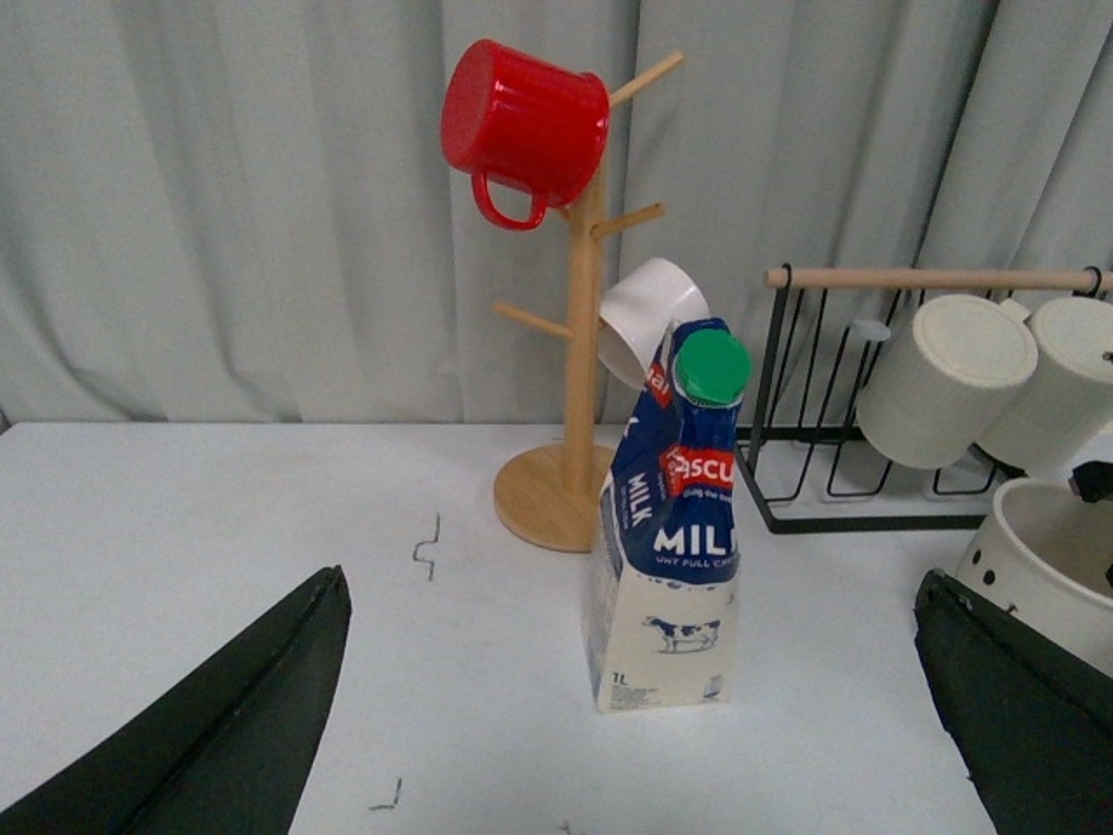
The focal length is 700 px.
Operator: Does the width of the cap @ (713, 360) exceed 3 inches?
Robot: no
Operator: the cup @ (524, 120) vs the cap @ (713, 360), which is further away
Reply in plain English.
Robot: Of the cup @ (524, 120) and the cap @ (713, 360), the one farther from the camera is the cup.
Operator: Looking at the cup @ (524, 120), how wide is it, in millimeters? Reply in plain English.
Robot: The cup @ (524, 120) has a width of 88 millimeters.
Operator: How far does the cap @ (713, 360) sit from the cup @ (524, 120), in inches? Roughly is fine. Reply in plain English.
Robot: The real-world distance between the cup @ (524, 120) and the cap @ (713, 360) is approximately 6 inches.
